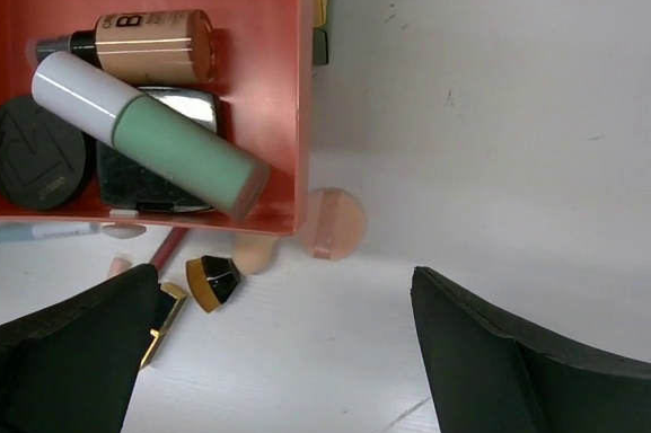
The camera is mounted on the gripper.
the mint tube camera distance: 8 inches
camera depth of the tan bottle: 8 inches
closer to viewer the brush vs the open coral drawer: The open coral drawer
